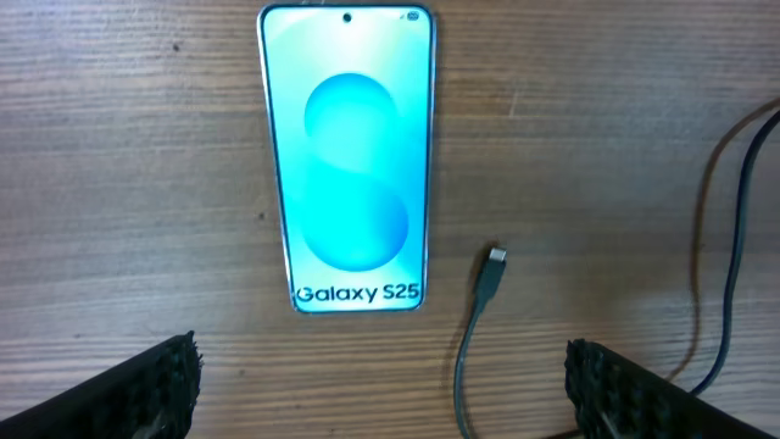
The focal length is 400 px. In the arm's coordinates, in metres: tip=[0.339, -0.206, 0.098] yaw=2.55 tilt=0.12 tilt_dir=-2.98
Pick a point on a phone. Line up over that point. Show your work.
Phone: at (347, 54)
Spot straight below the gripper: (370, 214)
Gap right in the picture ≈ -0.009 m
Gap up in the picture ≈ 0.070 m
Picture right, in the arm's axes = (cos(yaw), sin(yaw)) = (cos(2.55), sin(2.55)) = (-0.830, 0.558)
Picture up, in the arm's axes = (-sin(yaw), cos(yaw)) = (-0.558, -0.830)
Move = gap right × picture right + gap up × picture up = -0.009 × (-0.830, 0.558) + 0.070 × (-0.558, -0.830) = (-0.032, -0.063) m
Goal = tip + move = (0.339, -0.206) + (-0.032, -0.063) = (0.307, -0.269) m
Length of the move = √((-0.032)² + (-0.063)²) = 0.071 m
Lined up to begin with (within 0.02 m)? 0.071 ≥ 0.02, so no
